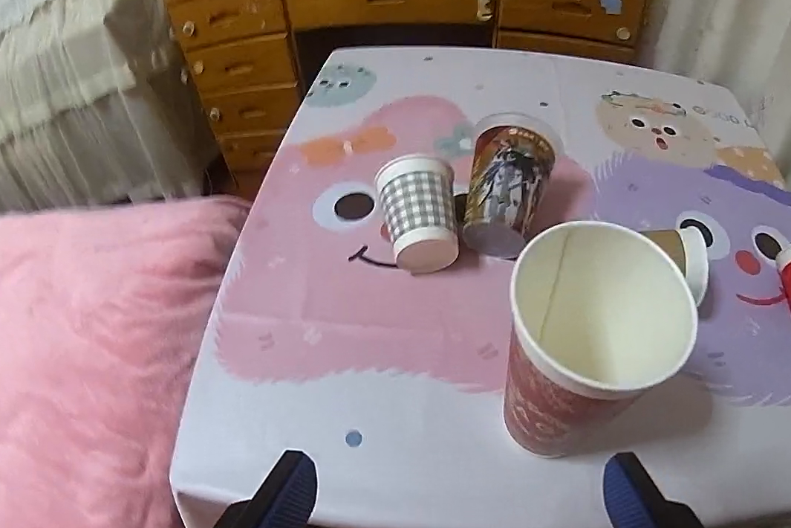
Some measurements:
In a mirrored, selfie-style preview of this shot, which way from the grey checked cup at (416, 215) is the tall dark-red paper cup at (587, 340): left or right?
left

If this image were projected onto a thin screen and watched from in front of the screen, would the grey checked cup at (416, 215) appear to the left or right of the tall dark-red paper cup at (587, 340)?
left

